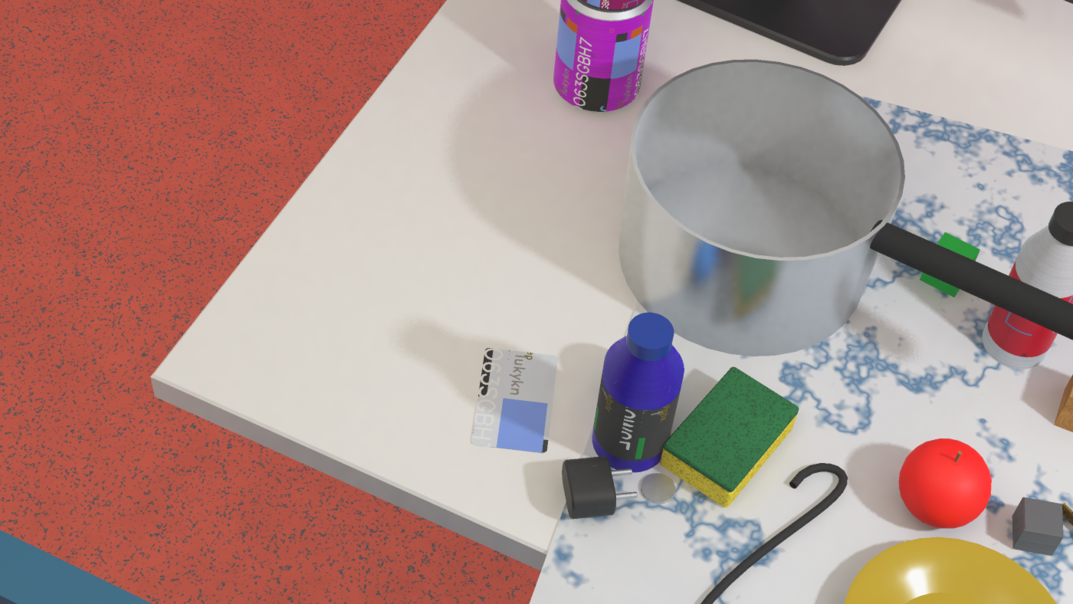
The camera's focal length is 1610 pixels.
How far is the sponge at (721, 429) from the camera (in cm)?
112.9
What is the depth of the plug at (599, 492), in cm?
111.0
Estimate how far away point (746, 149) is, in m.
1.300
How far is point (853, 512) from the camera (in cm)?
112.1
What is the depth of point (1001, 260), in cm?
127.4
